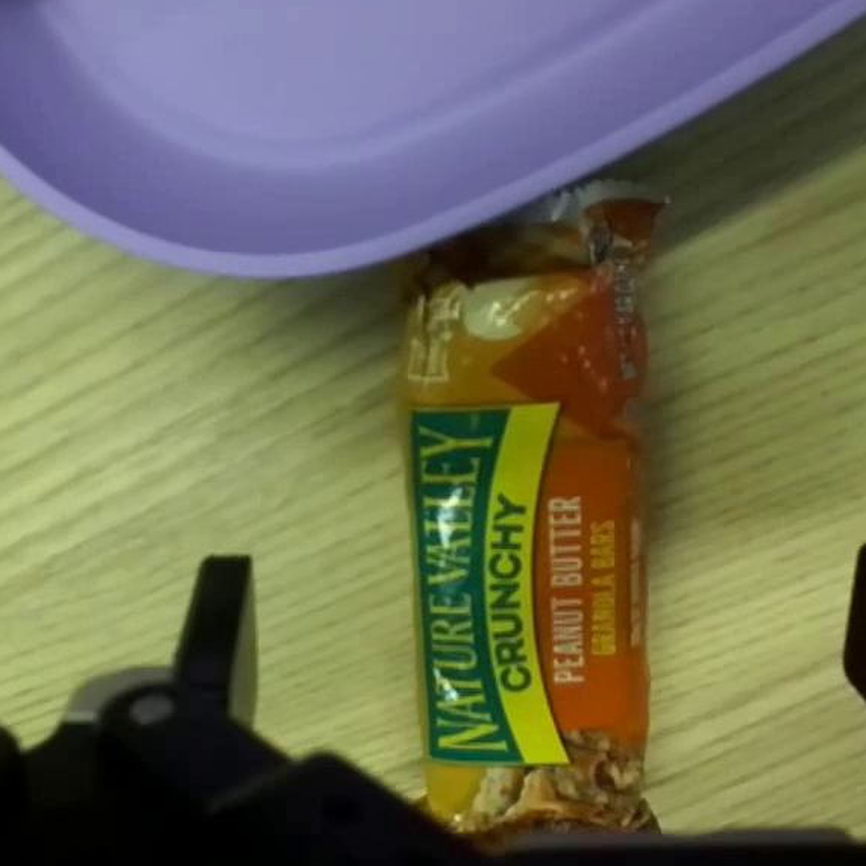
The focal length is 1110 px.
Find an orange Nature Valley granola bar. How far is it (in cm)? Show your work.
Location: (527, 328)
Edge pixels: (412, 509), (638, 513)
Apparent size = sqrt((638 - 412)^2 + (513 - 509)^2) = 226 px
True size ≈ 3.9 cm
Depth = focal length * true size / apparent size = 1110 * 3.9 / 226 = 19.2 cm
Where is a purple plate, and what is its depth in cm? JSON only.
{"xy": [270, 105], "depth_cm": 19.3}
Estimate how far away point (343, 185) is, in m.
0.192
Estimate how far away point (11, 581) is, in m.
0.230
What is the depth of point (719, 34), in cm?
17.3
